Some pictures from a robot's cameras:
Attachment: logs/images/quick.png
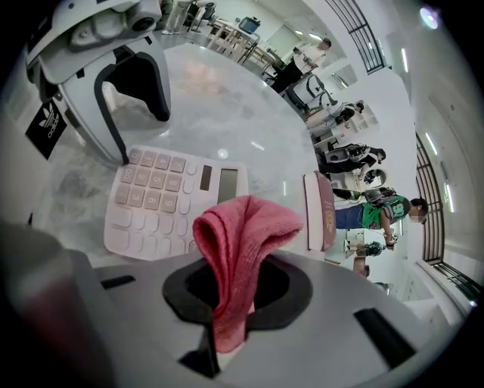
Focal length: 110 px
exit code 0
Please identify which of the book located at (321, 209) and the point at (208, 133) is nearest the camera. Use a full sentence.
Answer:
Between the book located at (321, 209) and the point at (208, 133), the one closer to the camera is the point at (208, 133).
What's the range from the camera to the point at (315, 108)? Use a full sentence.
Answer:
The depth of the point at (315, 108) is 274.3 centimetres.
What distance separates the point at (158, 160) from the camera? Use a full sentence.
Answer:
The point at (158, 160) has a depth from the camera of 10.8 centimetres.
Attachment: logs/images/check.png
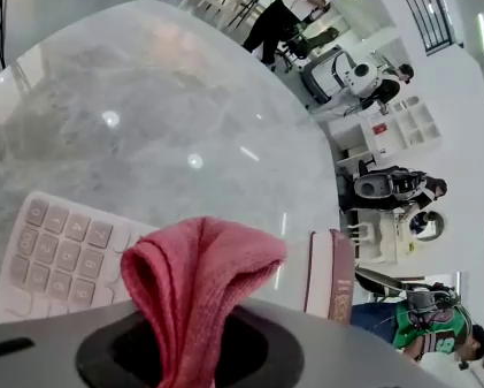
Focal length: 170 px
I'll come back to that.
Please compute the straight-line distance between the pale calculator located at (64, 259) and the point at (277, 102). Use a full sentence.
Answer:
The pale calculator located at (64, 259) and the point at (277, 102) sit about 43.6 centimetres from each other.
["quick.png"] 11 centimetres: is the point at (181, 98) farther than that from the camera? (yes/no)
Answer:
yes
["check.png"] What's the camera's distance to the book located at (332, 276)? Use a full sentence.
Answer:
The distance from the camera to the book located at (332, 276) comes out to 26.5 centimetres.
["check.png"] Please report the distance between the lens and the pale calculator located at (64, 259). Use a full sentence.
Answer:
The distance from the camera to the pale calculator located at (64, 259) is 7.1 centimetres.
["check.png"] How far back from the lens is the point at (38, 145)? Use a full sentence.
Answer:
The distance from the camera to the point at (38, 145) comes out to 8.0 centimetres.
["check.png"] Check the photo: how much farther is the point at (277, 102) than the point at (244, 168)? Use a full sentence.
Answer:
Along the viewing axis, the point at (277, 102) lies beyond the point at (244, 168) by 13.5 centimetres.
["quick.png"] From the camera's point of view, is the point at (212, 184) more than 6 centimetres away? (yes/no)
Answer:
yes
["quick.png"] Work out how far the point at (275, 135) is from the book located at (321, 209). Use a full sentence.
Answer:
The direct distance between the point at (275, 135) and the book located at (321, 209) works out to 22.9 centimetres.
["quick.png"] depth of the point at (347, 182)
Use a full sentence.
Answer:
By my estimate, the point at (347, 182) is 205.1 centimetres from the camera.
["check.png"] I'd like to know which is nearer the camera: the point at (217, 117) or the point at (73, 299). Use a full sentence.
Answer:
When the point at (217, 117) and the point at (73, 299) are compared by distance to the camera, the closer is the point at (73, 299).
